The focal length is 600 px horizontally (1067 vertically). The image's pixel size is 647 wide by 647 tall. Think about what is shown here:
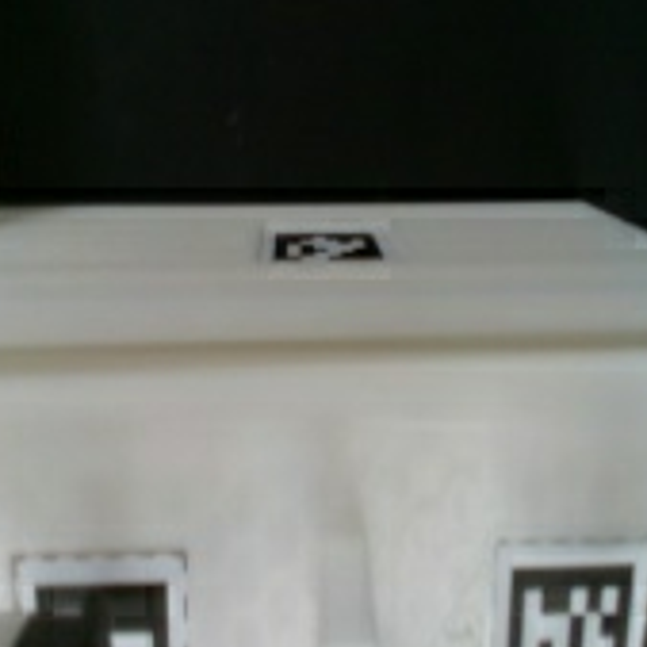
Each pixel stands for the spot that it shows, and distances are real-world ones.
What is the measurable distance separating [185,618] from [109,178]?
0.068 m

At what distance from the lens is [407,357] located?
0.295ft

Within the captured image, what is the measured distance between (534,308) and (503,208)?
5.1cm

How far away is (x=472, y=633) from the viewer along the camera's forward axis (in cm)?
9.6

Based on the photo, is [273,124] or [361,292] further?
[273,124]

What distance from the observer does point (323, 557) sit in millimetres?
92

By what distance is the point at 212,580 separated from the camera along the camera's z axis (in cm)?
9.2

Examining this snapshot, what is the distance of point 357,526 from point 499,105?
0.076m

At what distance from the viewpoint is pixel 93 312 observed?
85 millimetres

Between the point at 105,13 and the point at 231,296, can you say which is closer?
the point at 231,296

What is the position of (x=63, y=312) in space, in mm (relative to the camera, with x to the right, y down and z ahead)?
(-36, -1, 86)

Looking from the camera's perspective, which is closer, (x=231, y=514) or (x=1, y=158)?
(x=231, y=514)

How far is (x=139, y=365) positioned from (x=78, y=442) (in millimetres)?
11

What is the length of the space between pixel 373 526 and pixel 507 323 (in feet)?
0.088

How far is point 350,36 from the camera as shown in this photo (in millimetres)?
137

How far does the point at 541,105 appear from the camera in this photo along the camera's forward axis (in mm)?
142

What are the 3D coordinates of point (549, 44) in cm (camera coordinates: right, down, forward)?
(5.2, -3.6, 14.0)

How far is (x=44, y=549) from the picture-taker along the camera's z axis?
0.091 meters

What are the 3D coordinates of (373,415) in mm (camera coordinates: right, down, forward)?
(7, 8, 90)

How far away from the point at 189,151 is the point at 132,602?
6.5 cm

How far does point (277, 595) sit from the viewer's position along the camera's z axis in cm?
9.3
